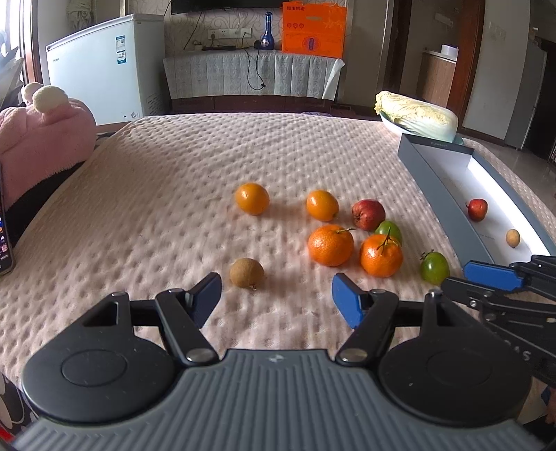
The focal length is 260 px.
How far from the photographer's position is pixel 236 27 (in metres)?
1.648

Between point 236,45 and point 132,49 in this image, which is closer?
point 132,49

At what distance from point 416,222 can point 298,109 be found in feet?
5.350

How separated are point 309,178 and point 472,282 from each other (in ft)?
0.780

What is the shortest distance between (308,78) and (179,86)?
90.4 cm

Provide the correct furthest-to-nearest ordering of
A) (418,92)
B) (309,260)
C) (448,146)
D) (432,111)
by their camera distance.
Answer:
(418,92), (432,111), (448,146), (309,260)

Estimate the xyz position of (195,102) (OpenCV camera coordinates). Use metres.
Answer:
(-0.588, -0.830, 1.689)

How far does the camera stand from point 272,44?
163.2 centimetres

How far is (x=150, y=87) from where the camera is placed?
1515 mm

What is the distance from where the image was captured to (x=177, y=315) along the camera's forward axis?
8.0 centimetres

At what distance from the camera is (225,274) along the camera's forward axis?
8.39 inches

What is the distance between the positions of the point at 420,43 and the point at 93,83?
3748 millimetres

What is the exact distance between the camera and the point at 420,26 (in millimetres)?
2368

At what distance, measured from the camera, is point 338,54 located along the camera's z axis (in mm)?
1446

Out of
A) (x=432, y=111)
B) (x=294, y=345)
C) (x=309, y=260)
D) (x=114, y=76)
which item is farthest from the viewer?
(x=114, y=76)

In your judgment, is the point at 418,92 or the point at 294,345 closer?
the point at 294,345

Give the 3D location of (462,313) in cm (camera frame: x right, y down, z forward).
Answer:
(6.7, 3.5, 7.1)

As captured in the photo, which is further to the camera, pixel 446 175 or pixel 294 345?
pixel 446 175

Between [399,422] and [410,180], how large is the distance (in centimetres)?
37.8

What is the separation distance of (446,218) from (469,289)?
14.1cm

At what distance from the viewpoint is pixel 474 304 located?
0.447ft

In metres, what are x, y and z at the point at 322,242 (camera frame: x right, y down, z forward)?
(0.038, 0.021, 0.214)

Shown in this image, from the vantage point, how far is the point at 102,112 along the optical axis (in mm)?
1432
